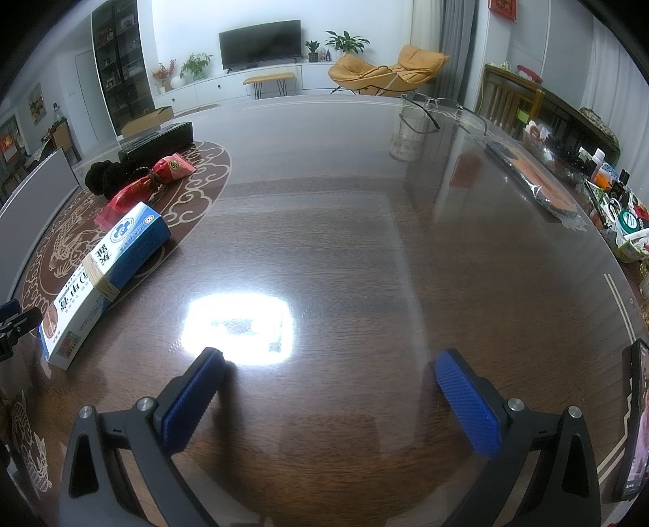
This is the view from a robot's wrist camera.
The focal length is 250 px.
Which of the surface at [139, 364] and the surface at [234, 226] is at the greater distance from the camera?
The surface at [234, 226], by depth.
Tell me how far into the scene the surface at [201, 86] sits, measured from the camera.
The surface at [201, 86] sits about 188.9 cm away.
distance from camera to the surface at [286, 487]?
It's roughly 7.7 cm from the lens.
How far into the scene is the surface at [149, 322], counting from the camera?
It's about 12.2 cm away.
